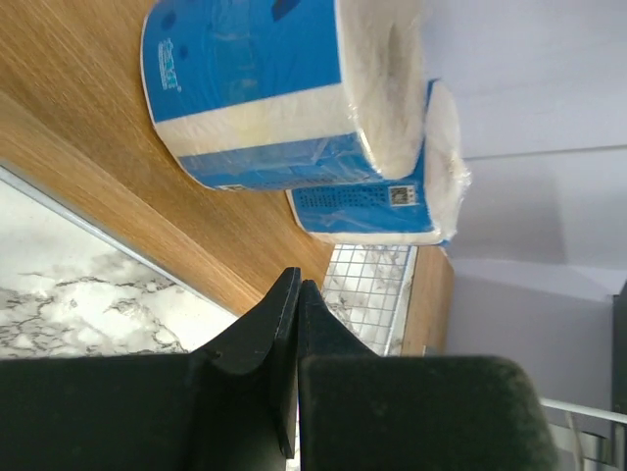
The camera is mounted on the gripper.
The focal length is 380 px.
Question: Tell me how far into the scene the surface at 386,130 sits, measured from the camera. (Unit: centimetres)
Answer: That's 16.1 cm.

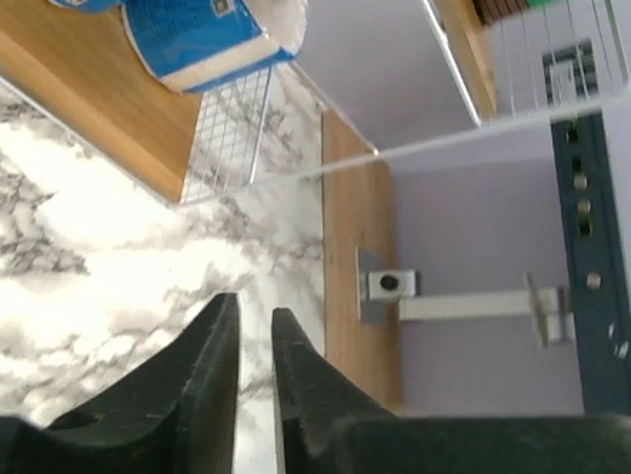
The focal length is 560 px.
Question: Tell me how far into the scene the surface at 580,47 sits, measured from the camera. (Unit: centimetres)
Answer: That's 57.0 cm.

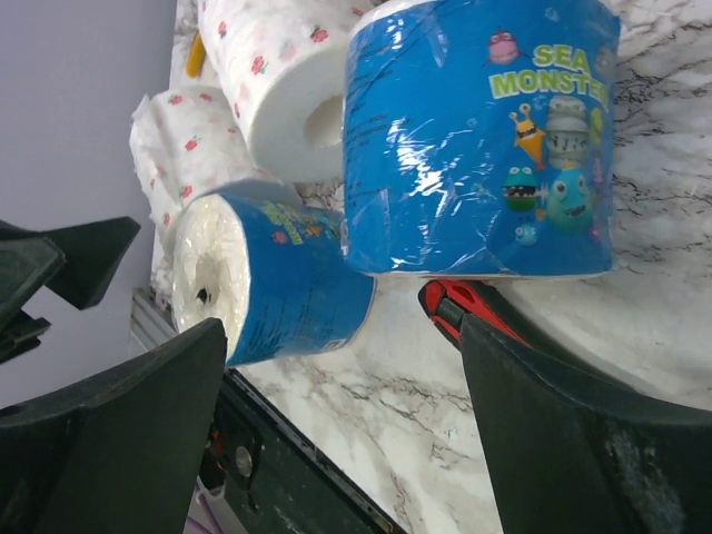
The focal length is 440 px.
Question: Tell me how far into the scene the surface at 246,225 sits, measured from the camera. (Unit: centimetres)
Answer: That's 24.9 cm.

